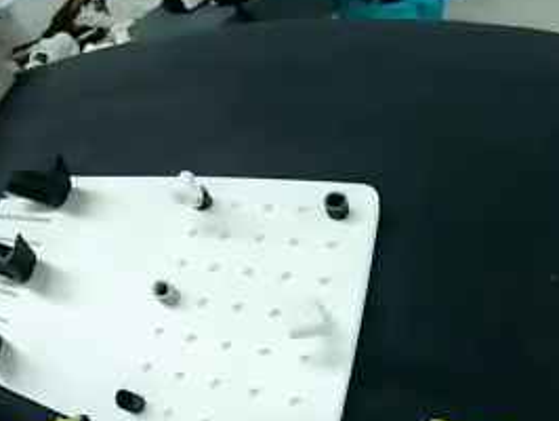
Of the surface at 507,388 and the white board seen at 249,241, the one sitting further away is the white board seen at 249,241.
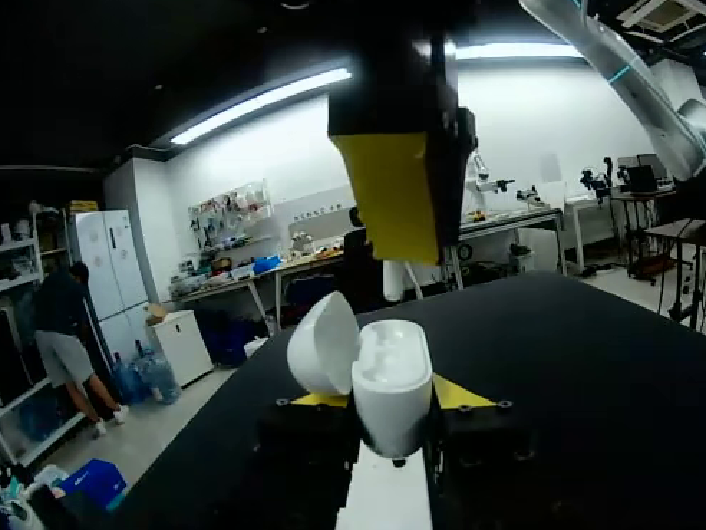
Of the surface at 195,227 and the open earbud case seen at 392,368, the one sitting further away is the surface at 195,227.
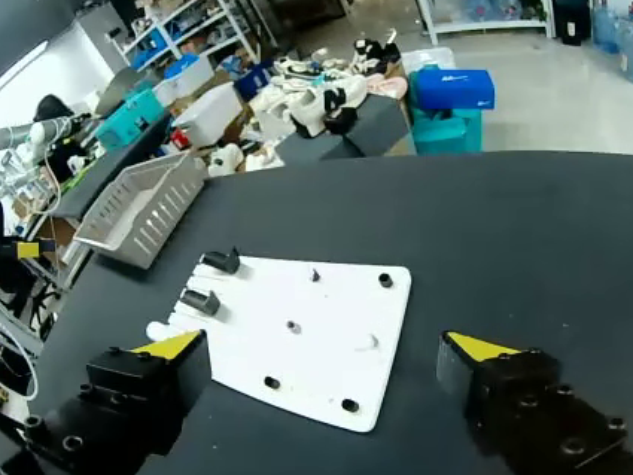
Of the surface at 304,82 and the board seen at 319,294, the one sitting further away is the surface at 304,82.
